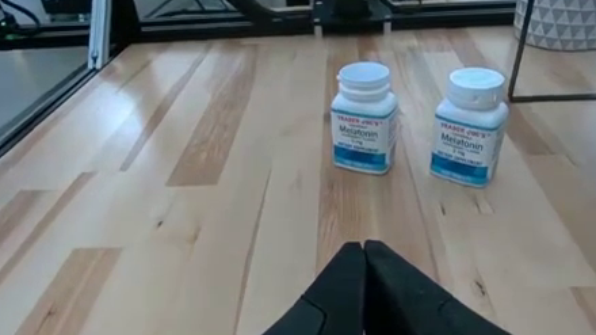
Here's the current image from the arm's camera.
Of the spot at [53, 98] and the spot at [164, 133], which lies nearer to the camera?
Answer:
the spot at [164, 133]
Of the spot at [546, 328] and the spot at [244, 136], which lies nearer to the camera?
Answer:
the spot at [546, 328]
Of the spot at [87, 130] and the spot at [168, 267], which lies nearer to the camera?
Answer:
the spot at [168, 267]
